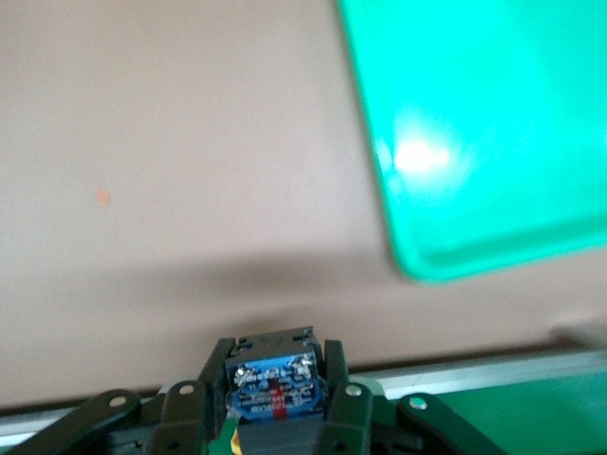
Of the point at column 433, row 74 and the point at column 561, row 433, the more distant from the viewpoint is the point at column 433, row 74.
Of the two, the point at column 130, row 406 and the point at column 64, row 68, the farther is the point at column 64, row 68.
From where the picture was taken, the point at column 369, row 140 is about twenty-eight centimetres away.
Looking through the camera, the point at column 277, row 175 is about twenty-eight centimetres away.
